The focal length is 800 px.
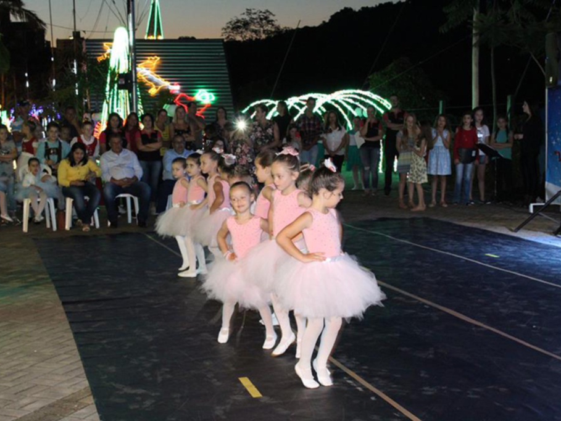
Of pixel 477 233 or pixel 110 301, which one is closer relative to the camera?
pixel 110 301

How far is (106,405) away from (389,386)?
63.6 inches

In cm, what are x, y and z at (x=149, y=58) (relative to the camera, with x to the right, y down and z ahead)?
(-475, -552, 2887)

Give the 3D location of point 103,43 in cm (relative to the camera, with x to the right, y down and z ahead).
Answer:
(-645, -610, 2904)

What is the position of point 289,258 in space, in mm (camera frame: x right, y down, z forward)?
(54, 305, 5008)

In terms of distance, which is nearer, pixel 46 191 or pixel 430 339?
pixel 430 339

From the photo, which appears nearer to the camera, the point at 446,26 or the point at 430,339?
the point at 430,339

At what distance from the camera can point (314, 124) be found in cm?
1468

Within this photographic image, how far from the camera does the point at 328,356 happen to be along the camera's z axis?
4.87m

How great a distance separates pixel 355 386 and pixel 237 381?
0.71m

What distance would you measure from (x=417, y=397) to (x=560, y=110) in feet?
27.6

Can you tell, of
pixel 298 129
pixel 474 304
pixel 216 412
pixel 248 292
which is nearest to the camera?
pixel 216 412

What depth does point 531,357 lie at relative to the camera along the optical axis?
517 centimetres

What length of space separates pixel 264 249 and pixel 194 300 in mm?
1883

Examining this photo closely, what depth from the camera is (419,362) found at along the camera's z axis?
5.09 m

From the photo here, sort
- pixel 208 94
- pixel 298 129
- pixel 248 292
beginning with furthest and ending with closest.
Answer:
pixel 208 94, pixel 298 129, pixel 248 292

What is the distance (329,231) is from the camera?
187 inches

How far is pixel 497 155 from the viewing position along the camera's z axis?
1373cm

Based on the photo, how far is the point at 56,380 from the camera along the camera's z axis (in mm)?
4844

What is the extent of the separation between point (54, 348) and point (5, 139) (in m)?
7.82

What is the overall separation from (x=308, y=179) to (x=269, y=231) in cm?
48

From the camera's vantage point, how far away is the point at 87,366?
201 inches

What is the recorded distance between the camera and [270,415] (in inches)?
166
